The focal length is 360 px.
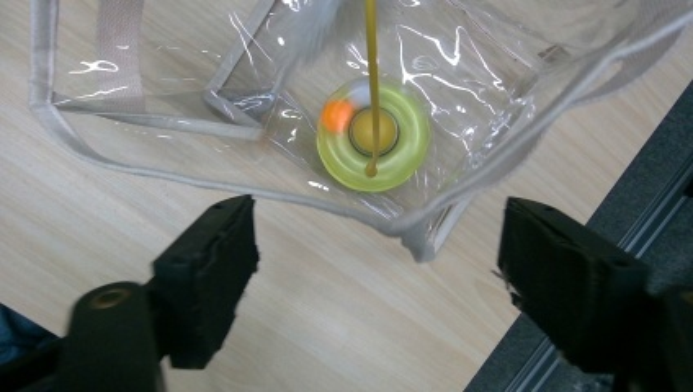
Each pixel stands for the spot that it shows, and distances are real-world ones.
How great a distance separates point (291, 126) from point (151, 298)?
0.845 feet

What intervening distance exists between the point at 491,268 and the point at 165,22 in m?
0.36

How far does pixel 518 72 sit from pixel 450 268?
0.632 feet

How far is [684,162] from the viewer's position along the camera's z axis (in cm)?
105.5

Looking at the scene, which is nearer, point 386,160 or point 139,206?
point 386,160

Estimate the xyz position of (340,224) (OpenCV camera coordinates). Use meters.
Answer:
(-0.005, 0.026, 0.323)

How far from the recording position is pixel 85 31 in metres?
0.29

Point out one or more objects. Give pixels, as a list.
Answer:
- ring (409, 154)
- thin yellow rod (371, 66)

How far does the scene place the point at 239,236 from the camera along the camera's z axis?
0.09m

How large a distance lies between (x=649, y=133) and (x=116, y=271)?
0.51 meters

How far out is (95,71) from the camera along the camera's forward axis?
0.23 metres

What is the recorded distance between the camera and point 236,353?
0.32m

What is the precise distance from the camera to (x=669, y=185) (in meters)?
1.06

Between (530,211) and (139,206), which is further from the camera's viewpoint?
(139,206)

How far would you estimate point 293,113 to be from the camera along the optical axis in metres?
0.31

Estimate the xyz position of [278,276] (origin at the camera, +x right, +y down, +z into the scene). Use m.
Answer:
(-0.061, 0.074, 0.321)

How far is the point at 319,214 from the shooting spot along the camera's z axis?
320 mm
